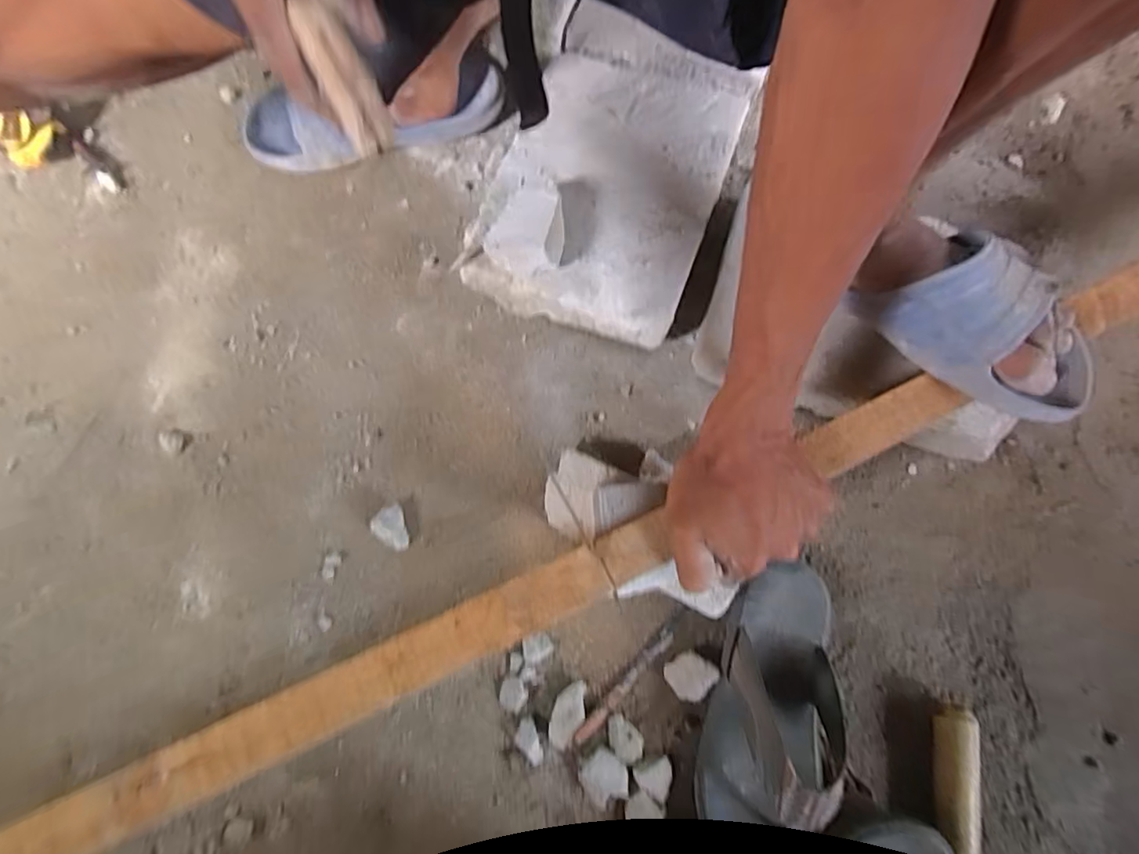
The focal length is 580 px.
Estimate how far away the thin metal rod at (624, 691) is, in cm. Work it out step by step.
Edge pixels: (670, 631), (573, 745)
Actual size ≈ 13.5 cm
Size in pixels = sqrt((670 - 573)^2 + (745 - 631)^2) = 150 px
Depth = focal length * actual size / size in pixels = 580 * 13.5 / 150 = 52.2 cm
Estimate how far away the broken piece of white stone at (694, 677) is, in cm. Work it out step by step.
Edge pixels: (664, 664), (707, 695)
Actual size ≈ 4.7 cm
Size in pixels = sqrt((707 - 664)^2 + (695 - 664)^2) = 53 px
Depth = focal length * actual size / size in pixels = 580 * 4.7 / 53 = 51.4 cm
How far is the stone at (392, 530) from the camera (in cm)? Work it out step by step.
Edge pixels: (387, 506), (399, 551)
Actual size ≈ 4.4 cm
Size in pixels = sqrt((399 - 387)^2 + (551 - 506)^2) = 47 px
Depth = focal length * actual size / size in pixels = 580 * 4.4 / 47 = 54.3 cm
